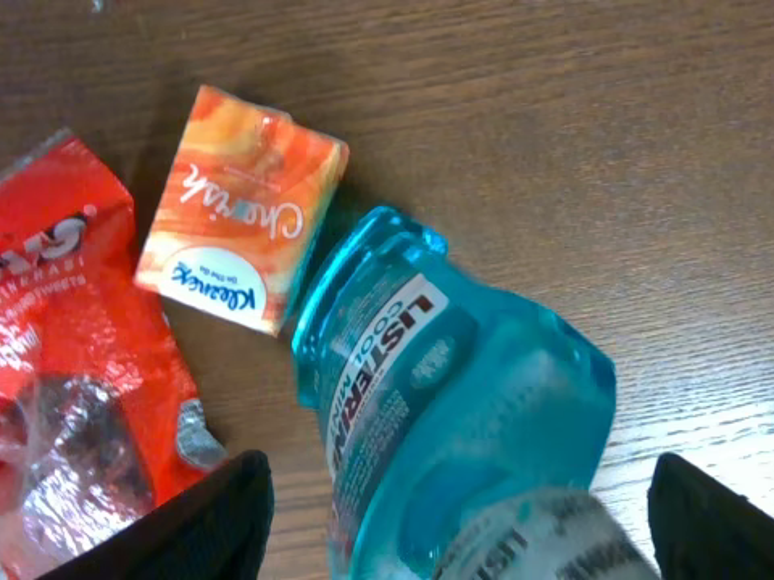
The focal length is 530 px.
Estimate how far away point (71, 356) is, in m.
0.179
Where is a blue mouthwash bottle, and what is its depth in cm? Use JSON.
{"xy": [447, 401], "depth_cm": 10.5}
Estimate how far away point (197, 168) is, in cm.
18.0
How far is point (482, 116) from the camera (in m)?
0.209
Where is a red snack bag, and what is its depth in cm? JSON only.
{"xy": [42, 337], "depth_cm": 17.9}
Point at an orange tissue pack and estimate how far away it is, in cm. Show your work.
Position in the image: (242, 210)
Edge pixels: (206, 313), (278, 111)
Span in the image = √((278 - 206)² + (313 - 111)²) = 214 px
True span ≈ 7.8 cm
Distance from the camera = focal length × true span / span in the image = 530 × 7.8 / 214 = 19.3 cm
